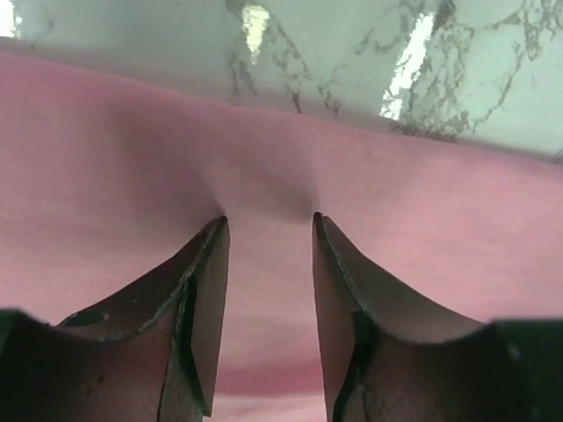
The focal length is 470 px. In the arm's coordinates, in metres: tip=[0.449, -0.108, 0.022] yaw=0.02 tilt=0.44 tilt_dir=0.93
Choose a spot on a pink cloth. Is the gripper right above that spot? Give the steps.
Pink cloth: at (40, 183)
Going straight down, the gripper lands at: (263, 217)
Error right in the image ≈ -0.063 m
Error up in the image ≈ 0.023 m
Image right, in the arm's axes = (cos(yaw), sin(yaw)) = (cos(0.02), sin(0.02)) = (1.000, 0.020)
Image up, in the arm's axes = (-sin(yaw), cos(yaw)) = (-0.020, 1.000)
Move = error right × image right + error up × image up = -0.063 × (1.000, 0.020) + 0.023 × (-0.020, 1.000) = (-0.063, 0.022) m
Goal = tip + move = (0.449, -0.108) + (-0.063, 0.022) = (0.386, -0.086) m
Length of the move = √((-0.063)² + 0.022²) = 0.067 m
Lined up (within 0.02 m)? 0.067 ≥ 0.02, so no
